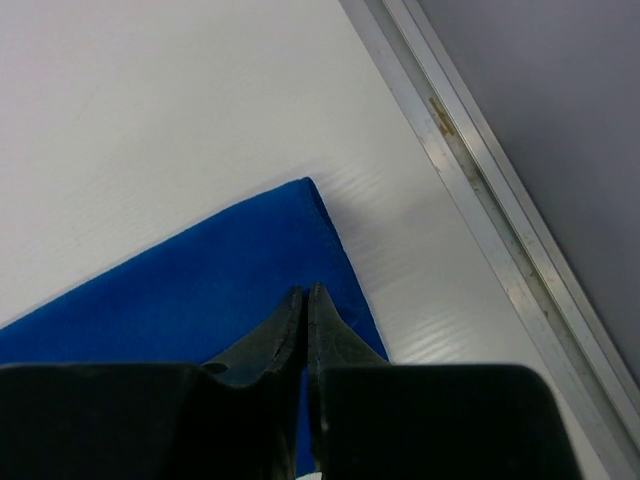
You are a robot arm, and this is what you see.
camera-to-point (285, 449) distance ... 2.9 inches
point (354, 423) camera range ... 1.2 inches
point (365, 186) depth from viewpoint ... 8.7 inches
lens-to-point (175, 151) distance ... 8.9 inches
point (399, 217) depth (from camera) ... 8.7 inches
camera-to-point (115, 22) distance ... 8.9 inches
point (198, 178) depth (from camera) ... 8.9 inches
